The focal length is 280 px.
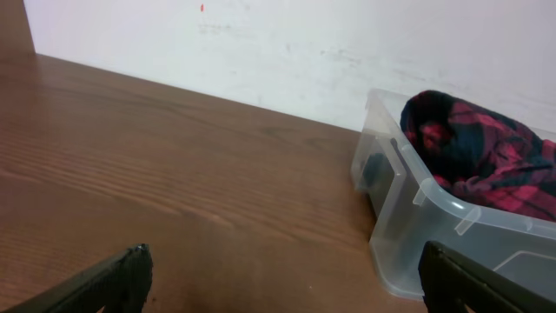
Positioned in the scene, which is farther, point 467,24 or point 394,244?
point 467,24

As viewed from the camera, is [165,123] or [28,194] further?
[165,123]

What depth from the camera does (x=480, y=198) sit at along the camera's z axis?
0.233 m

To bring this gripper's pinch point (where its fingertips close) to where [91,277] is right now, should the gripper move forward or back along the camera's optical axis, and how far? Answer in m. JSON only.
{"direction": "back", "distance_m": 0.024}

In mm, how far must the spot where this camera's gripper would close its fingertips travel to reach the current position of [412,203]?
196

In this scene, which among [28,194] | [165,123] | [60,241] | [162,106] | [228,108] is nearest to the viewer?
[60,241]

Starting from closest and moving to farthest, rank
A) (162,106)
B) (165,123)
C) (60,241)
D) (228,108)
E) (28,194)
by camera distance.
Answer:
(60,241), (28,194), (165,123), (162,106), (228,108)

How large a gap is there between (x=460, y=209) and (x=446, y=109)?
123mm

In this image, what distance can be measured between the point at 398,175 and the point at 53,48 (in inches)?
28.56

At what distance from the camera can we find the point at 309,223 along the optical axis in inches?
13.89

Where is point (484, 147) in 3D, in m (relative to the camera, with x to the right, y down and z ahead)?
(0.175, -0.008, 0.240)

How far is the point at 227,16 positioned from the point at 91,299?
55.9cm

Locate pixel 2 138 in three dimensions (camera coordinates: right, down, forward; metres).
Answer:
(-0.354, -0.023, 0.356)

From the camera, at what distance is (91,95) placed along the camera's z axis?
49.9cm

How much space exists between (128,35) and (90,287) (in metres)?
0.630

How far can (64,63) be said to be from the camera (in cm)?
59.0

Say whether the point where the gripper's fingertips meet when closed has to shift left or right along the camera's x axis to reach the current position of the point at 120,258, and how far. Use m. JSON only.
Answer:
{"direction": "left", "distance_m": 0.046}

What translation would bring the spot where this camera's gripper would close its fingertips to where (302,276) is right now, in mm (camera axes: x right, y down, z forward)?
(24, 88, 190)

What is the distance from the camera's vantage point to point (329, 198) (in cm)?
40.3

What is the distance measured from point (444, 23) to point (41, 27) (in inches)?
31.39

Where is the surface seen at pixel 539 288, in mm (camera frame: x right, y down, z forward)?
(221, 111, 238)

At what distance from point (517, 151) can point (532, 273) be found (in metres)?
0.100

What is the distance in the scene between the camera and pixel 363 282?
0.296 m

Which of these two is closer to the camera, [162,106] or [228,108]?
[162,106]

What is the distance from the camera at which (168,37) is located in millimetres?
566

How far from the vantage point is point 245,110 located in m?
0.589

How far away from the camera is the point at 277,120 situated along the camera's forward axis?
587 millimetres
